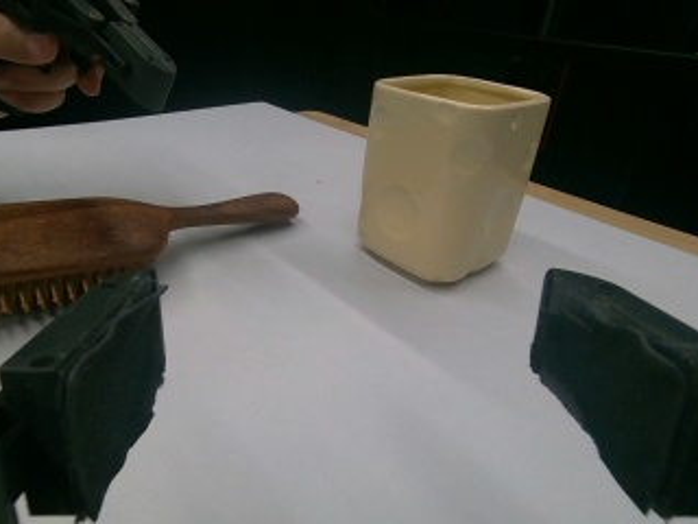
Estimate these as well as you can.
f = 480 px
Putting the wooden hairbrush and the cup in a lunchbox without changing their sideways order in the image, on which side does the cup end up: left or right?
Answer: Right
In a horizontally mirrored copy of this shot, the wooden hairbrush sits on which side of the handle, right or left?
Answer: Right
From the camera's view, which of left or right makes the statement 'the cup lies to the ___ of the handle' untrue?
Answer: Left
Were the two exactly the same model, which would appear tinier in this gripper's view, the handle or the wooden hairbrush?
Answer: The handle
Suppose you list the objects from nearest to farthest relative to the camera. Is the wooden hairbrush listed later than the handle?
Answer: No
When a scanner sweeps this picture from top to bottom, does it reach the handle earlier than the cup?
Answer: No
